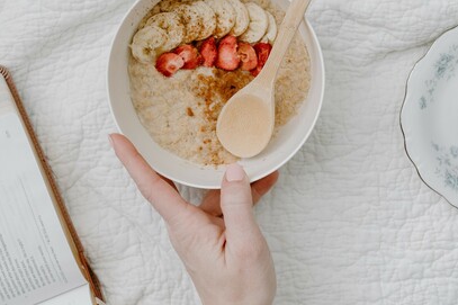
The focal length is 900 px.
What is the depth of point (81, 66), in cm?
67.4
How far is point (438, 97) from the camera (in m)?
0.646
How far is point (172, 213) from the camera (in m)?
0.611
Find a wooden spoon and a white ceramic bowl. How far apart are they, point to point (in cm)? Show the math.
Wooden spoon: at (259, 93), depth ≈ 61.7 cm
White ceramic bowl: at (172, 160), depth ≈ 64.0 cm
Difference in the image plane ≈ 7.7 cm
Depth difference = 64.0 - 61.7 = 2.3 cm
Total distance = √(difference in the image plane² + depth difference²) = √(7.7² + 2.3²) = 8.0 cm
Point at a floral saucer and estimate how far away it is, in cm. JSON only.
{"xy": [448, 111], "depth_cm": 64.2}
